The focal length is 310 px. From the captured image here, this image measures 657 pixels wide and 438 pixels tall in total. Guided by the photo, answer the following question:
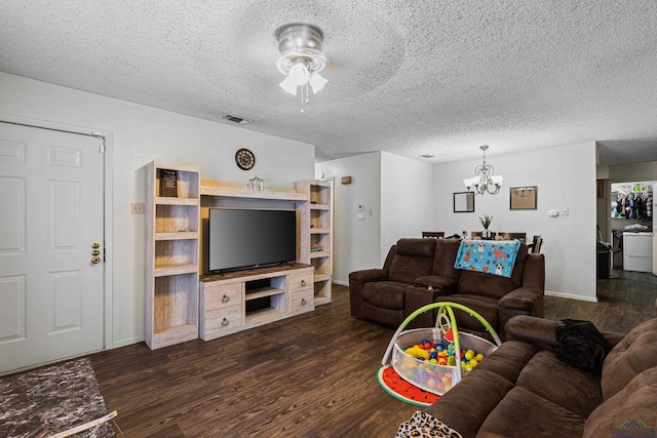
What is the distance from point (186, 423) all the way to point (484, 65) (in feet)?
11.0

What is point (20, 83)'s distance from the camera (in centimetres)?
273

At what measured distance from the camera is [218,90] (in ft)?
9.91

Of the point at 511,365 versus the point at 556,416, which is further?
the point at 511,365

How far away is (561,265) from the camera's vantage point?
5.25 m

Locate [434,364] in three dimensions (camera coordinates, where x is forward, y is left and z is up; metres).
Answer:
(2.20, -0.75, -1.02)

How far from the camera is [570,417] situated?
4.24ft

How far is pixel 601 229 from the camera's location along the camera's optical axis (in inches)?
288

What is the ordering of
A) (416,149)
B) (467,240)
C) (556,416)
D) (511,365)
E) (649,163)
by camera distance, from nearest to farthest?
(556,416) → (511,365) → (467,240) → (416,149) → (649,163)

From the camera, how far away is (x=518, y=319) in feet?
7.43

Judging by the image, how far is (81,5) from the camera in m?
1.82

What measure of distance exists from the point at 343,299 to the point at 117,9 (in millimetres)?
4398

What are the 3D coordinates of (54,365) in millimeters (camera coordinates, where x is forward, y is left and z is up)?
(2805, 2447, -1313)

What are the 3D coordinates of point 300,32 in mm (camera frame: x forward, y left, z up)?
(1949, 175, 1161)

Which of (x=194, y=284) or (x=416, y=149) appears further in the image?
(x=416, y=149)

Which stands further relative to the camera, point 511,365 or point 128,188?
point 128,188

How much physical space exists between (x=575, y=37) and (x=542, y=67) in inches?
16.9

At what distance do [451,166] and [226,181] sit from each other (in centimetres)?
483

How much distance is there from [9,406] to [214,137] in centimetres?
302

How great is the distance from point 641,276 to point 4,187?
10563 mm

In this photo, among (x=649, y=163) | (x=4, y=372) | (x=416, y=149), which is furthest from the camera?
(x=649, y=163)

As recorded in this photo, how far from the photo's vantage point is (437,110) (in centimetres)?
358

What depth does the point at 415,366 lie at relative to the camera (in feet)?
7.48
